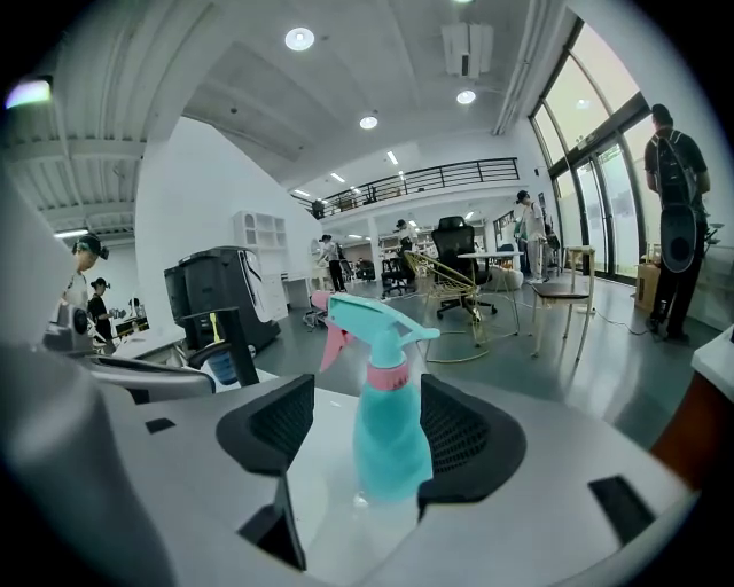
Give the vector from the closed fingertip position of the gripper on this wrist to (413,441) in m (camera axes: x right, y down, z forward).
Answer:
(0.047, 0.076, 0.009)

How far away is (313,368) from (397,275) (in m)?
2.65

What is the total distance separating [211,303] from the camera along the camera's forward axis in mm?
1158

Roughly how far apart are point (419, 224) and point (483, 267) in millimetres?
4872

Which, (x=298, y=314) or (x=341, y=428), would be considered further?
(x=298, y=314)

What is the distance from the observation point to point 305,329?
6.831 ft

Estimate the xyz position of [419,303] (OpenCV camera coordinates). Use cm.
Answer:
(79.7, 19.7, 251.9)

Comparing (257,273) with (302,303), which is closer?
(257,273)

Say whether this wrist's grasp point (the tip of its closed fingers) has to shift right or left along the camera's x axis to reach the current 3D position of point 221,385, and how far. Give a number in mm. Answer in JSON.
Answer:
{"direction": "left", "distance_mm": 324}

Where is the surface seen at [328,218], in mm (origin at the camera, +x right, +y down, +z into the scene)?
(-1385, -2664, 6075)

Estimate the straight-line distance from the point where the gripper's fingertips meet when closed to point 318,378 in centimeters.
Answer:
119.7

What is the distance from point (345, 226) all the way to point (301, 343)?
535.1cm

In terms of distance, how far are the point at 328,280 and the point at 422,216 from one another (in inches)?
155.75

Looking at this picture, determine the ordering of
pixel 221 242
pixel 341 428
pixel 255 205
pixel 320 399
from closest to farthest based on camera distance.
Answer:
1. pixel 341 428
2. pixel 320 399
3. pixel 221 242
4. pixel 255 205

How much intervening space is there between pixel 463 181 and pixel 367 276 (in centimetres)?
449.4

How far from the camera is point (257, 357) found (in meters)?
1.49

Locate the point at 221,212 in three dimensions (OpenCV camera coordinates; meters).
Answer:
(-2.191, -1.181, 2.054)

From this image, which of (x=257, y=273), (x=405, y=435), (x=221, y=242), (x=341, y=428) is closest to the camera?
(x=405, y=435)

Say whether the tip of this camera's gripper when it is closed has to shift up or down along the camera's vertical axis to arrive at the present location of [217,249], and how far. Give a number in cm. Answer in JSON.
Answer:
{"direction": "up", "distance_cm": 40.0}

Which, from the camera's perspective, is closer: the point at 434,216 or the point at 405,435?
the point at 405,435

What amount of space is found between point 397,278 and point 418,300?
37.41 inches

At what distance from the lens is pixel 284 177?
19.258 ft

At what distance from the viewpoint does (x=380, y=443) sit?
112 millimetres

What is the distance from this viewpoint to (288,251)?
3311mm

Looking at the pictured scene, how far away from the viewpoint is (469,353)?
3.469ft

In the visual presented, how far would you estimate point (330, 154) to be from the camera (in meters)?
5.18

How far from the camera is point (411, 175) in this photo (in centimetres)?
522.3
